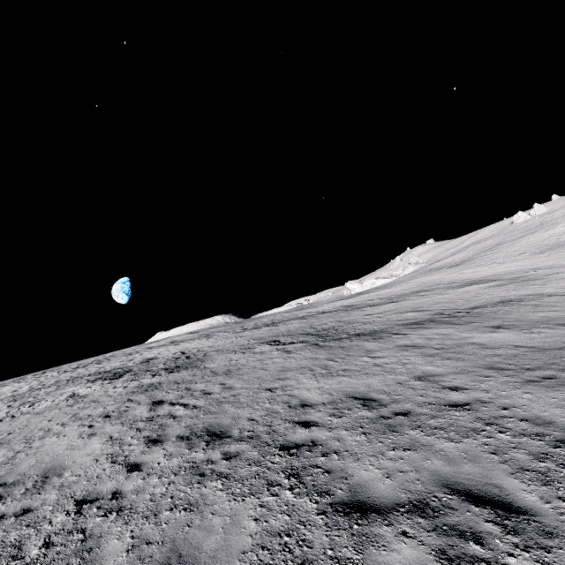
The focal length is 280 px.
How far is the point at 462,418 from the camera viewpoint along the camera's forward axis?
6.16 metres

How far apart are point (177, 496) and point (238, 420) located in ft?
9.65

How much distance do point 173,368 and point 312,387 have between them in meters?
12.2

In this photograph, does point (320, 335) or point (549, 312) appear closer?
point (549, 312)

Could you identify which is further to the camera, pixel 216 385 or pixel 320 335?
pixel 320 335

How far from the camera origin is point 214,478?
18.2 ft

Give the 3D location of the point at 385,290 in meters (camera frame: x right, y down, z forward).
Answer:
(16.83, 1.23, 46.22)

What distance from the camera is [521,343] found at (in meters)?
10.4

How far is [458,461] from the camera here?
483 centimetres

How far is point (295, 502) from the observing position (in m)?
4.53

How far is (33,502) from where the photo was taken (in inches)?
233

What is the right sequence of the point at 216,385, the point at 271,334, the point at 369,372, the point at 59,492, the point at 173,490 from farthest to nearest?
the point at 271,334
the point at 216,385
the point at 369,372
the point at 59,492
the point at 173,490

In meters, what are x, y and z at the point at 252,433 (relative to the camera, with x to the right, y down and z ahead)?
(-0.75, 3.81, 7.16)

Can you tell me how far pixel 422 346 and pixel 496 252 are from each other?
4512 centimetres

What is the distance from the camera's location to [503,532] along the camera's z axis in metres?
3.45

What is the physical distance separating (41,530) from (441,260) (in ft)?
252

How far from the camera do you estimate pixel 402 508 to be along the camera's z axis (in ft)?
13.3

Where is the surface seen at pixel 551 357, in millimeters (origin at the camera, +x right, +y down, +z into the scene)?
(8267, 2294, 8688)

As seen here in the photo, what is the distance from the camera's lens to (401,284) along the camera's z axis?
47.2m

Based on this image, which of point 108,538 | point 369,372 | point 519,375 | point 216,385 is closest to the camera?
point 108,538

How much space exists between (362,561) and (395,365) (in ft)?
25.5

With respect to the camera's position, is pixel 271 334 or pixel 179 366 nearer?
pixel 179 366

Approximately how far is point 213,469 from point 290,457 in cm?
162
